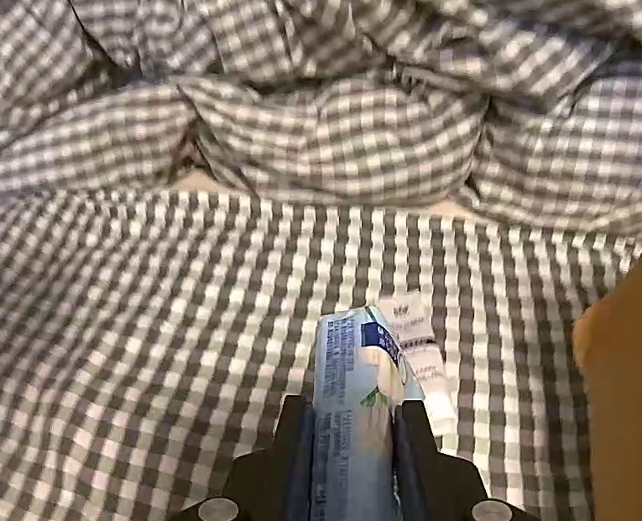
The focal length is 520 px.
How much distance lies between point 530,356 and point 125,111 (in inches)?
14.97

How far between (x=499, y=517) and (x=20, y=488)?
27.5 centimetres

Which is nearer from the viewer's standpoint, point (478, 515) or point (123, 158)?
point (478, 515)

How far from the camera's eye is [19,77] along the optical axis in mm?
400

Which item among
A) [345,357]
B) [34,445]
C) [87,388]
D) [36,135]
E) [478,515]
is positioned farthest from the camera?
[36,135]

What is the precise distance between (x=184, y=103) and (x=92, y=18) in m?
0.12

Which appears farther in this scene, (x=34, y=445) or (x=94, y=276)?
(x=94, y=276)

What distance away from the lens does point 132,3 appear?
0.41 m

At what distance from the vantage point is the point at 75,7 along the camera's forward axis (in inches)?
15.16

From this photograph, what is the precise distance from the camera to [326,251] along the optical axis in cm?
39.3

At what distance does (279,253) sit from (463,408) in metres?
0.18

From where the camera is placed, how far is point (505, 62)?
1.110 ft

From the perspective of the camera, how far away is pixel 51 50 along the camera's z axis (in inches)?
16.04

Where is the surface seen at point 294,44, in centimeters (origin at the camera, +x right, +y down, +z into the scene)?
(-2.2, -17.2, 38.7)

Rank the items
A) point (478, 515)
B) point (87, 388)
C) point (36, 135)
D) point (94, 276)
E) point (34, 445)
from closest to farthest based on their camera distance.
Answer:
point (478, 515)
point (34, 445)
point (87, 388)
point (94, 276)
point (36, 135)

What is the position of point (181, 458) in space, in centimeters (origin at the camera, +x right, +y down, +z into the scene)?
(-7.7, 10.6, 26.0)

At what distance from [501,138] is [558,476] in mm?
271

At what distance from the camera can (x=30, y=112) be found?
42.3 centimetres

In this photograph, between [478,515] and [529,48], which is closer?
[478,515]

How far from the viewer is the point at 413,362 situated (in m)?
0.31

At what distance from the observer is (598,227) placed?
380 millimetres

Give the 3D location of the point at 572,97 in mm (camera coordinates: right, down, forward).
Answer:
(205, -137, 378)

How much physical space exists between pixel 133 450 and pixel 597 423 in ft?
0.80
